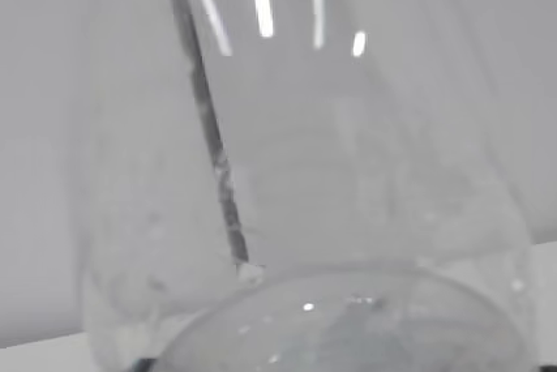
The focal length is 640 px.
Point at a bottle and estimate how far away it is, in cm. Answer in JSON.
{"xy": [278, 51], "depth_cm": 32.1}
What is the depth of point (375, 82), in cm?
33.1
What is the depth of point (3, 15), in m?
0.299
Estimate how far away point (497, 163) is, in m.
0.355
